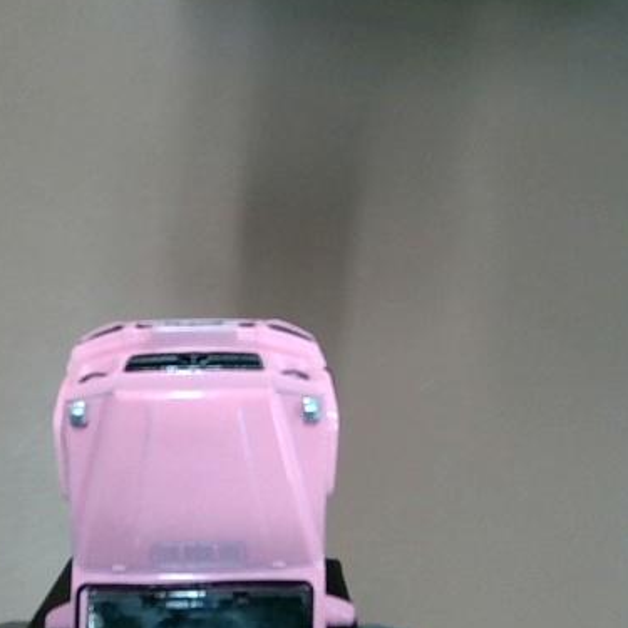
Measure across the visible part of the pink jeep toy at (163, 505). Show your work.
Physical span: about 4.7 cm
Opposite edges: (73, 509), (325, 498)
Span in the image = sqrt((325 - 73)^2 + (509 - 498)^2) = 252 px
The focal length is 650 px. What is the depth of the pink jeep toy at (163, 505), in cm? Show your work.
Distance from the camera = focal length * physical span / span in the image = 650 * 4.7 / 252 = 12.1 cm
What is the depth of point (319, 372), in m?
0.132
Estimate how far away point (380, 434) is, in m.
0.361
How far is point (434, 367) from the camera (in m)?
0.355
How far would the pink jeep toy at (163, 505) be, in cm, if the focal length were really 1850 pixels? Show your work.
Distance from the camera = focal length * physical span / span in the image = 1850 * 4.7 / 252 = 34.5 cm
